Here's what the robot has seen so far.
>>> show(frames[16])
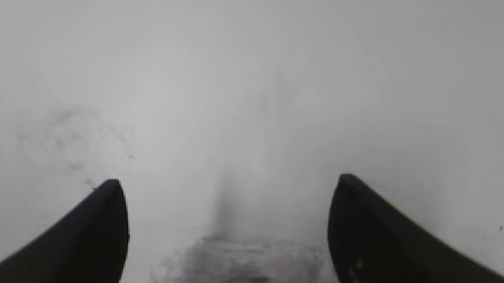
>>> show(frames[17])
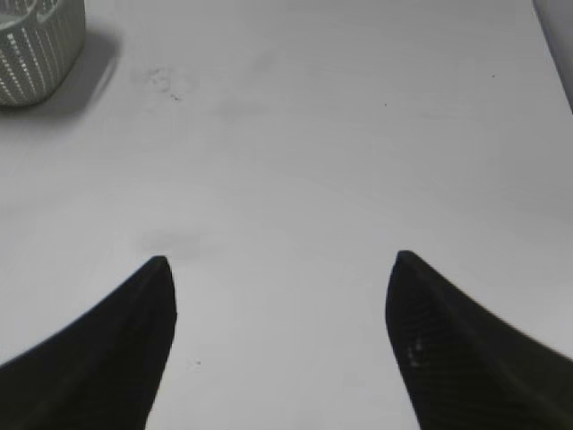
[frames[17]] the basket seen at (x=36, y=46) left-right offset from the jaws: left 194 millimeters
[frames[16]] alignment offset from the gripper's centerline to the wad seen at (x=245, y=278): right 8 millimeters; down 77 millimeters
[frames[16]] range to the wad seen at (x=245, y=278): 202 millimeters
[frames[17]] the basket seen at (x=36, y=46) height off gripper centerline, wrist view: up 38 millimeters
